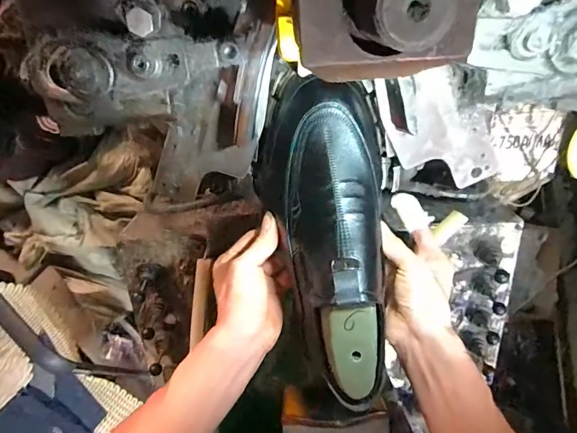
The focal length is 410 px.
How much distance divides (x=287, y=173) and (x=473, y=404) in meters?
0.270

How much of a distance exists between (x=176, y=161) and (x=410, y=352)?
0.298m

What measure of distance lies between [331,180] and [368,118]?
8.2 cm

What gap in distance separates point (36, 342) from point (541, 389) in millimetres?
1486

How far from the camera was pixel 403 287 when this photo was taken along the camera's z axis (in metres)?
0.401

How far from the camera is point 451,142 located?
16.18 inches

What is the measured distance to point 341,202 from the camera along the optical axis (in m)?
0.367

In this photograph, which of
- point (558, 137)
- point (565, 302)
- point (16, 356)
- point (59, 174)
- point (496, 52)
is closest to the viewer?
point (496, 52)

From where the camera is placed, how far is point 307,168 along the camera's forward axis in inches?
15.04

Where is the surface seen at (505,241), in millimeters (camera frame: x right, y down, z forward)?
(365, 42, 691)

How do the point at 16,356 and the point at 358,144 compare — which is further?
the point at 16,356

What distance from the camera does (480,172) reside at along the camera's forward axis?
423mm

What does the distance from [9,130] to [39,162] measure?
0.162m

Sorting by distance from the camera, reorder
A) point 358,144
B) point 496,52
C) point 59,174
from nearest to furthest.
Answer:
point 496,52 < point 358,144 < point 59,174

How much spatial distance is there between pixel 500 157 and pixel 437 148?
577mm

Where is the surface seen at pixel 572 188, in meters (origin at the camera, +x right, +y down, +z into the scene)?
(0.841, -0.083, 1.216)

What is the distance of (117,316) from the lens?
1639mm

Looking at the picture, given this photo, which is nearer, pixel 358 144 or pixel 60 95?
pixel 60 95

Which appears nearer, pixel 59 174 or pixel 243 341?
pixel 243 341

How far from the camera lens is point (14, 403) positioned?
3.485ft

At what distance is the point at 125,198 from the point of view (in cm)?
141.7

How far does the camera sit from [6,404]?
3.488 feet

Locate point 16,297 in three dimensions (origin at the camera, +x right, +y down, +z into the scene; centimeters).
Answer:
(-78.4, 23.3, 118.0)
